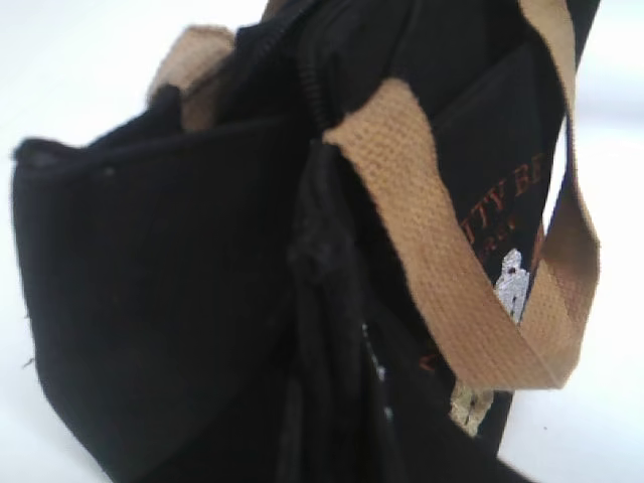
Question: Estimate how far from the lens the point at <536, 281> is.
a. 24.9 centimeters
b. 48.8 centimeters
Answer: a

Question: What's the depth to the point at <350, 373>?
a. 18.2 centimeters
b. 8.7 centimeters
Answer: b

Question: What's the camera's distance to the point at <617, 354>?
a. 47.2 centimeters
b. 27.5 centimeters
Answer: b

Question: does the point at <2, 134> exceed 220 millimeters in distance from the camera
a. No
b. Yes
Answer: b

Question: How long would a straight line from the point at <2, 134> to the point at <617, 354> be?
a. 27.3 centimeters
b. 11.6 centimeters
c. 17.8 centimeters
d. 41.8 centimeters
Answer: d

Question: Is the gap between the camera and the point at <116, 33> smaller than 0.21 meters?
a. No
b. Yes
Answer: a

